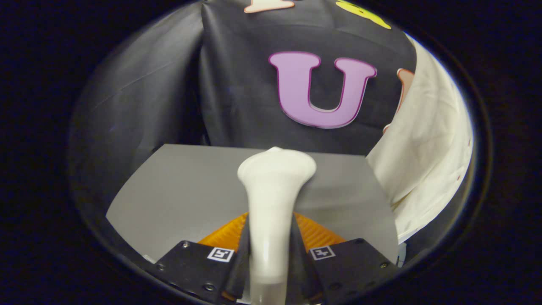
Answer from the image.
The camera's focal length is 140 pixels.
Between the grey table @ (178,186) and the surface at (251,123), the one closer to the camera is the grey table @ (178,186).
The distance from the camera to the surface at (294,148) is 566 millimeters.
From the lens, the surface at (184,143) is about 457 millimeters away.
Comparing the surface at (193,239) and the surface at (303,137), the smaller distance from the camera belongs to the surface at (193,239).
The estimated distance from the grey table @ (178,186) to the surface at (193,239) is 114 millimeters.
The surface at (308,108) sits 445 millimeters from the camera.
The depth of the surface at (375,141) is 458 millimeters.
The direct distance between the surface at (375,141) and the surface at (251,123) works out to 513 millimeters.
